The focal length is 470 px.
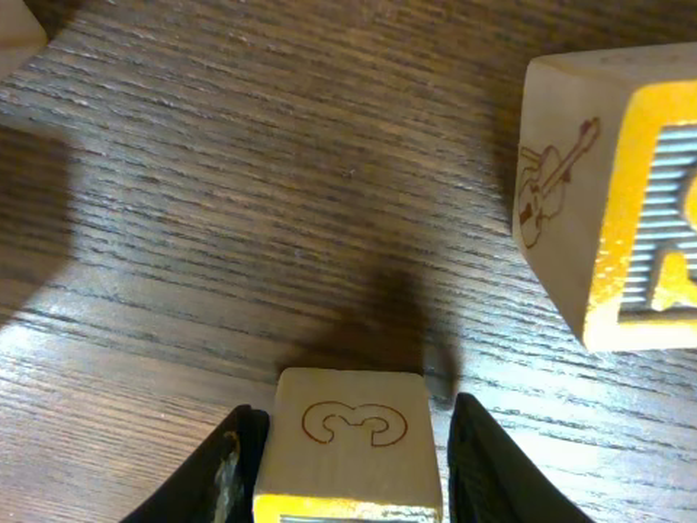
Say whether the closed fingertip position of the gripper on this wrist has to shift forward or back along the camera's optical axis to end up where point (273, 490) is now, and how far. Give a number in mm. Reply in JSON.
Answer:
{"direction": "back", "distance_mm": 21}

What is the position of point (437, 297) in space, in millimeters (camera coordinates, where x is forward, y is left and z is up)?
(89, -17, -7)

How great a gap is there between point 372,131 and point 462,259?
1.11 inches

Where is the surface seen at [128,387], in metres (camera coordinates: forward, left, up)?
(0.103, 0.049, -0.028)

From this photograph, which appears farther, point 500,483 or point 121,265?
point 121,265

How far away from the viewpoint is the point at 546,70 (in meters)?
0.061

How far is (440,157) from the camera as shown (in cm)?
7.7

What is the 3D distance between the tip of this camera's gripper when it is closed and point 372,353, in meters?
0.017

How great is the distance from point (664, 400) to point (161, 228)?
10.6 cm

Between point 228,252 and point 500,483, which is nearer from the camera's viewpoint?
point 500,483

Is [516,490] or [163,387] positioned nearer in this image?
[516,490]

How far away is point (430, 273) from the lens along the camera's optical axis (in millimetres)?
87

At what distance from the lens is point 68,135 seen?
0.078 m

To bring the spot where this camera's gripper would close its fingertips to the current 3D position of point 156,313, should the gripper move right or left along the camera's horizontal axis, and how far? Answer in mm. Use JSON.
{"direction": "left", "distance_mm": 36}

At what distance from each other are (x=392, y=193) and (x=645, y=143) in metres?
0.041

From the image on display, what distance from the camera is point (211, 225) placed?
8.5 centimetres

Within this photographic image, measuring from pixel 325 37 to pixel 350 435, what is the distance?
0.065m

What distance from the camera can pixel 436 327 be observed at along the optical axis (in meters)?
0.092

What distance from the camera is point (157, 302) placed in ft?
0.303

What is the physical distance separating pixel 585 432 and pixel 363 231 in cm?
6.8

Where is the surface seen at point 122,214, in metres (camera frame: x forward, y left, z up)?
(0.084, 0.040, 0.008)

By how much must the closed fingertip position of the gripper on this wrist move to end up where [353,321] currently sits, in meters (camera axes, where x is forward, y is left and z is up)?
(-0.003, -0.003, 0.022)

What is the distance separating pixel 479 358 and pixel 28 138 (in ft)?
0.299

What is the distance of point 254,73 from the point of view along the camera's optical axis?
0.237ft

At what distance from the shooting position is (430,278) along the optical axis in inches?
3.43
